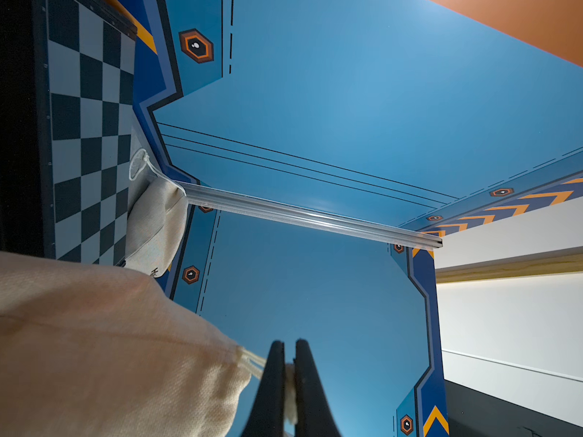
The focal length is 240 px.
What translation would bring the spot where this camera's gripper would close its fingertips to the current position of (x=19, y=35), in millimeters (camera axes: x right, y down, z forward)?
(-193, -171, 75)

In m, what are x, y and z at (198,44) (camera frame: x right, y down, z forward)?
(-0.123, -0.216, 0.321)

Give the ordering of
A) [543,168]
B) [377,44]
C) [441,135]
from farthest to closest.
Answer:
[543,168]
[441,135]
[377,44]

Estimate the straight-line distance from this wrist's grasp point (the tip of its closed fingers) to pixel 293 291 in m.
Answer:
0.674

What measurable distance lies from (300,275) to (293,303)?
81 mm

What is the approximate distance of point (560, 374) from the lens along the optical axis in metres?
1.365

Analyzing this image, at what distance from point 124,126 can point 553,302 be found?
2.174 meters

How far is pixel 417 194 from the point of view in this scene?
63.5 centimetres

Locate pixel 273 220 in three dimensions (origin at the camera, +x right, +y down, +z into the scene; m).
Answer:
(-0.060, 0.006, 0.794)

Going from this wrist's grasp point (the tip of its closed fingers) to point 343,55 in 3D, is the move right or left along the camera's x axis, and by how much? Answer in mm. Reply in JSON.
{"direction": "right", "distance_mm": 67}

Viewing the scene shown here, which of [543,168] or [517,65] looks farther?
[543,168]

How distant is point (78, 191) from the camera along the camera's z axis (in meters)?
0.249

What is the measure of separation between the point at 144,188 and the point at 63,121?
316mm

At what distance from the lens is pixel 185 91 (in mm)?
400

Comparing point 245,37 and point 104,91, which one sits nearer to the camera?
point 104,91

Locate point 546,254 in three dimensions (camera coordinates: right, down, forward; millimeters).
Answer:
(1582, 208, 1521)

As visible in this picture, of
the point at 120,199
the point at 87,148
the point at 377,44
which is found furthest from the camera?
the point at 120,199

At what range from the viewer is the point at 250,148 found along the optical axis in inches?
20.79

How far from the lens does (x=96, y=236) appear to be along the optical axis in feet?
0.979

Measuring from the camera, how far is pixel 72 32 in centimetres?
20.5

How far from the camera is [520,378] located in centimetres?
153.0

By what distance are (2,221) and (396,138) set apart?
0.522m

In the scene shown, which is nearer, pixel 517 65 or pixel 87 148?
pixel 87 148

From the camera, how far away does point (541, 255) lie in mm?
1549

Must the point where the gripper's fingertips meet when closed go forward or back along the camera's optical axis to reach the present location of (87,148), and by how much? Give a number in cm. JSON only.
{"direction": "forward", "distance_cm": 15.7}

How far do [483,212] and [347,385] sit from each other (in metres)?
0.602

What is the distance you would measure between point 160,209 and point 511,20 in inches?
22.41
